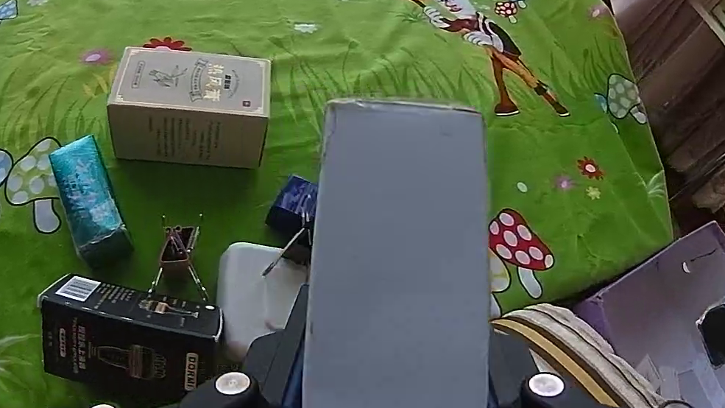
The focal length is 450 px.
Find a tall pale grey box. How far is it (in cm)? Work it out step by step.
Position in the image: (395, 345)
Endpoints: (307, 314), (487, 321)
Apparent span = sqrt((487 - 307)**2 + (321 - 314)**2) = 180 px
Real span ~ 3.4 cm
Distance from the camera = focal length * real span / apparent span = 450 * 3.4 / 180 = 8.5 cm
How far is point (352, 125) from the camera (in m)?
0.093
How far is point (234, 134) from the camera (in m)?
0.255
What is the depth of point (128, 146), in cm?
24.3
